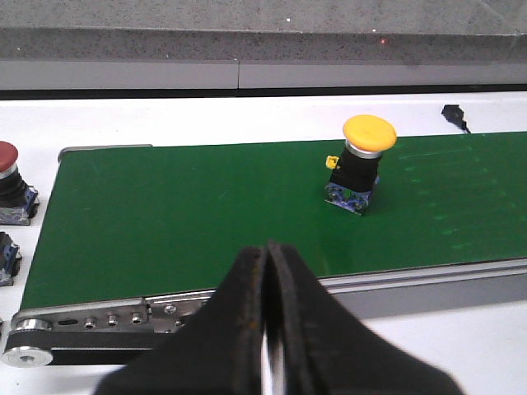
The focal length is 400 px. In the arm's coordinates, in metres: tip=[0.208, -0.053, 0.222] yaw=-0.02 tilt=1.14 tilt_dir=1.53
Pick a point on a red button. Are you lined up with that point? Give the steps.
Red button: at (8, 150)
Going straight down, the gripper lands: below the image
Error right in the image ≈ -0.203 m
Error up in the image ≈ 0.203 m
Image right, in the arm's axes = (cos(yaw), sin(yaw)) = (cos(-0.02), sin(-0.02)) = (1.000, -0.020)
Image up, in the arm's axes = (-sin(yaw), cos(yaw)) = (0.020, 1.000)
Move = error right * image right + error up * image up = -0.203 * (1.000, -0.020) + 0.203 * (0.020, 1.000) = (-0.199, 0.207) m
Goal = tip + move = (0.208, -0.053) + (-0.199, 0.207) = (0.009, 0.154) m
Distance to move = sqrt((-0.199)^2 + 0.207^2) = 0.287 m
Lined up (within 0.02 m)? 0.287 >= 0.02, so no
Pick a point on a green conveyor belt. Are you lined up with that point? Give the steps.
Green conveyor belt: at (143, 221)
Going straight down, the gripper lands: below the image
Error right in the image ≈ -0.079 m
Error up in the image ≈ 0.138 m
Image right, in the arm's axes = (cos(yaw), sin(yaw)) = (cos(-0.02), sin(-0.02)) = (1.000, -0.020)
Image up, in the arm's axes = (-sin(yaw), cos(yaw)) = (0.020, 1.000)
Move = error right * image right + error up * image up = -0.079 * (1.000, -0.020) + 0.138 * (0.020, 1.000) = (-0.076, 0.140) m
Goal = tip + move = (0.208, -0.053) + (-0.076, 0.140) = (0.132, 0.087) m
Distance to move = sqrt((-0.076)^2 + 0.140^2) = 0.159 m
Lined up (within 0.02 m)? 0.159 >= 0.02, so no
